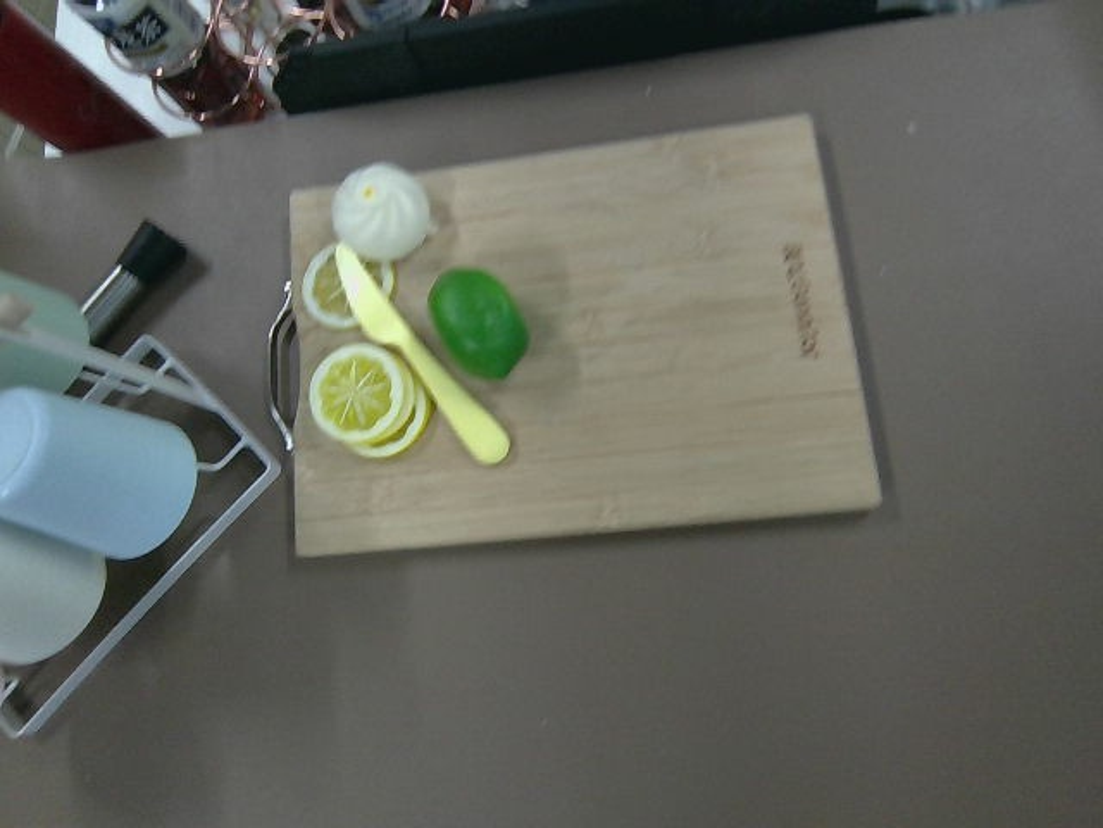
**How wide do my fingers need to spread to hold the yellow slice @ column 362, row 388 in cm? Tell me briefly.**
I'd estimate 6.3 cm.

